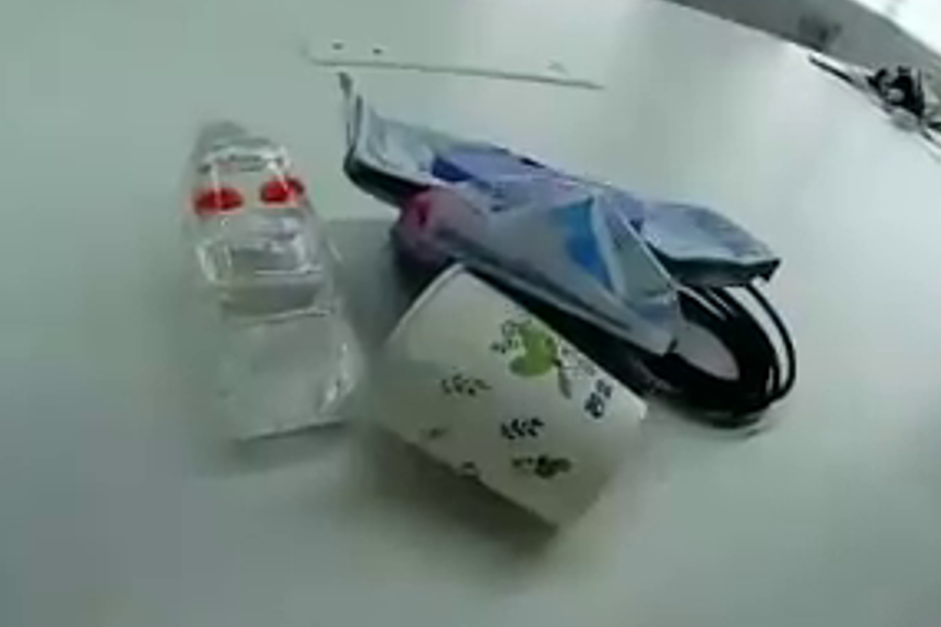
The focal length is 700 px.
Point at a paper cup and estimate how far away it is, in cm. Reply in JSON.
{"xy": [480, 381], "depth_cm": 21.0}
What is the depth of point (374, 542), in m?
0.22
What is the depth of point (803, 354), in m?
0.40
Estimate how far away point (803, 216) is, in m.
0.57
